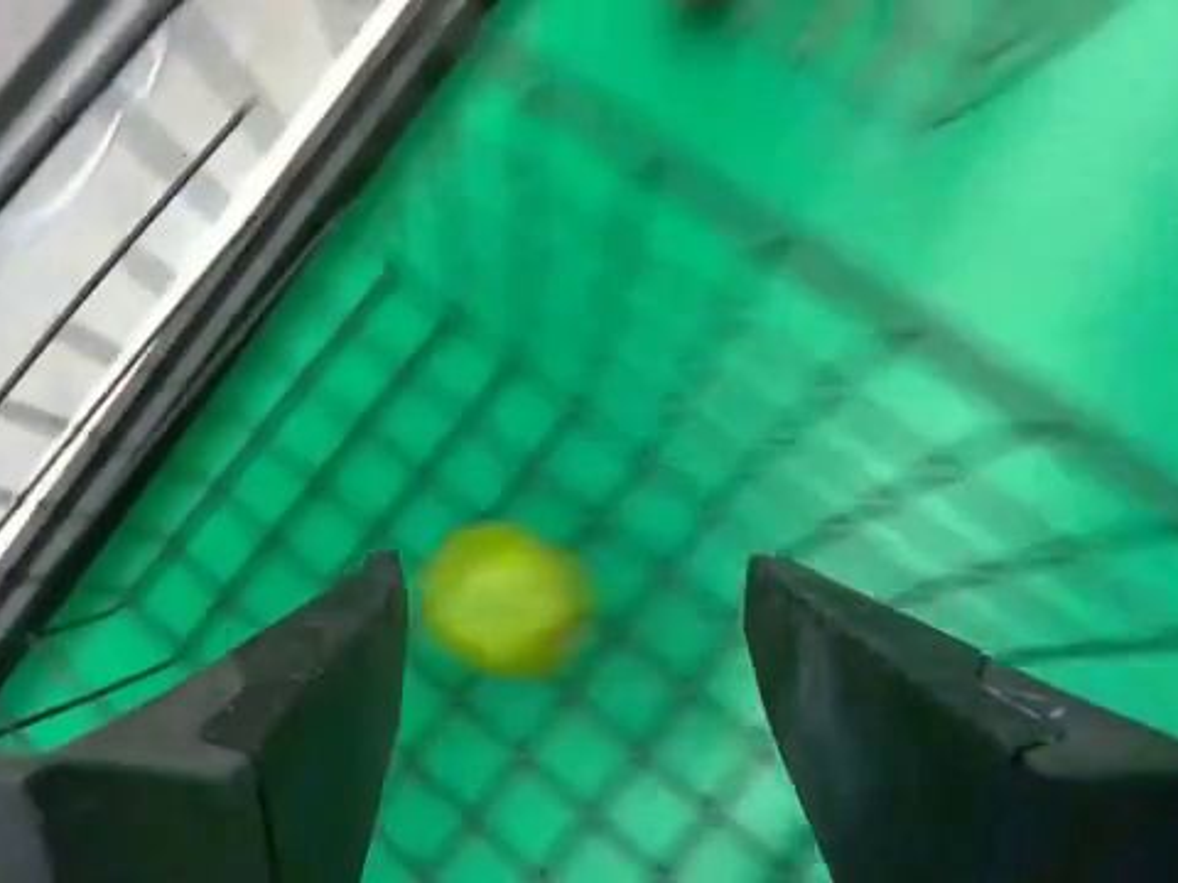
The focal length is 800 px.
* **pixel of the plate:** plate not found
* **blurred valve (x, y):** can't see any blurred valve
